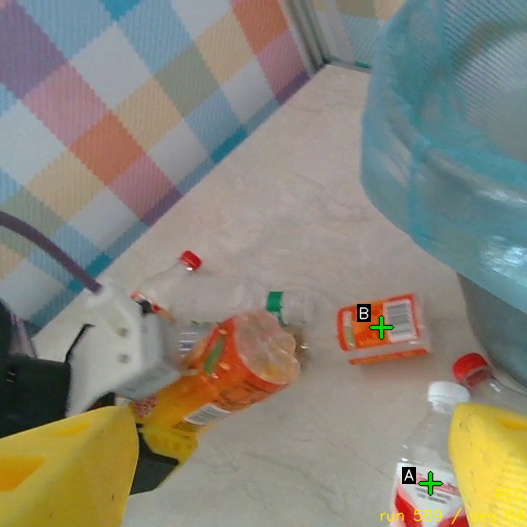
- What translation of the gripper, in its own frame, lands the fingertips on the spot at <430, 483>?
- 102 millimetres to the right / 203 millimetres down / 139 millimetres forward
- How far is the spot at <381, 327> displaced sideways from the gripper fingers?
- 86 millimetres to the right
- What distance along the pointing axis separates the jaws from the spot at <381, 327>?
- 263 millimetres
